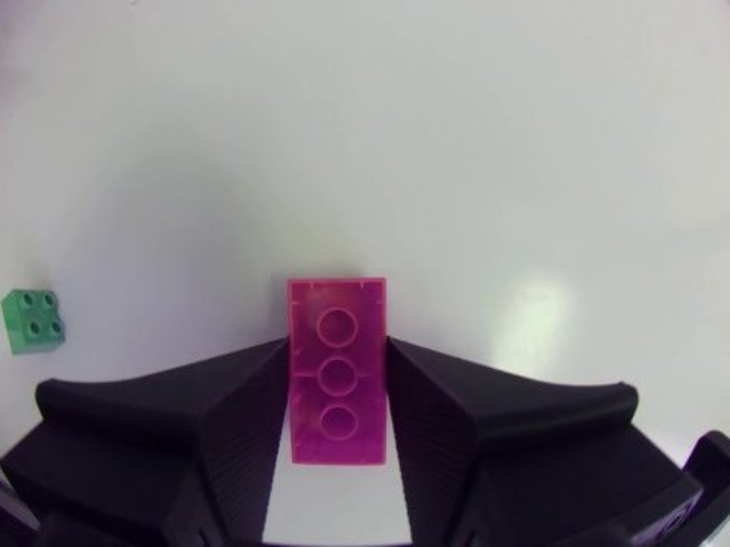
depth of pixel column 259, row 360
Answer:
Roughly 3.1 in from the viewpoint.
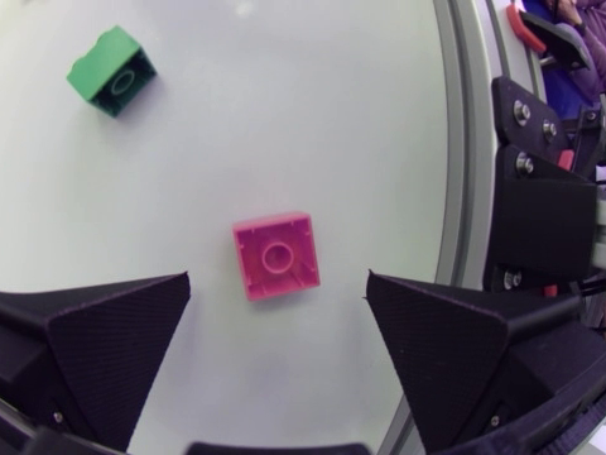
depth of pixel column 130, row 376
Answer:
Roughly 2.5 in from the viewpoint.
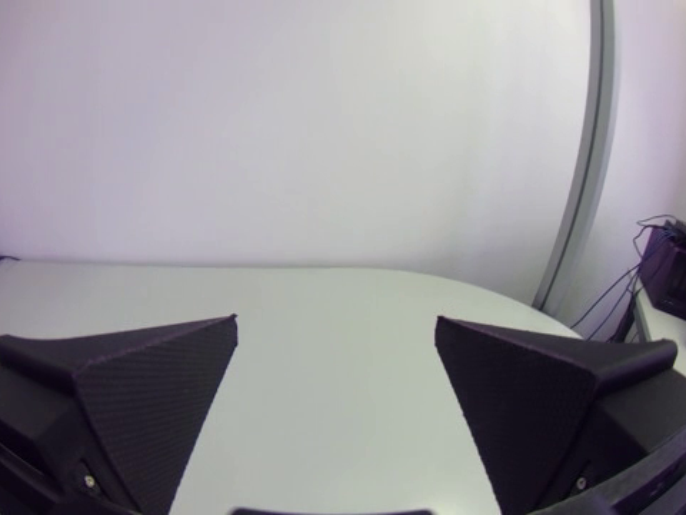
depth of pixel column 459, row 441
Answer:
Roughly 14.3 in from the viewpoint.
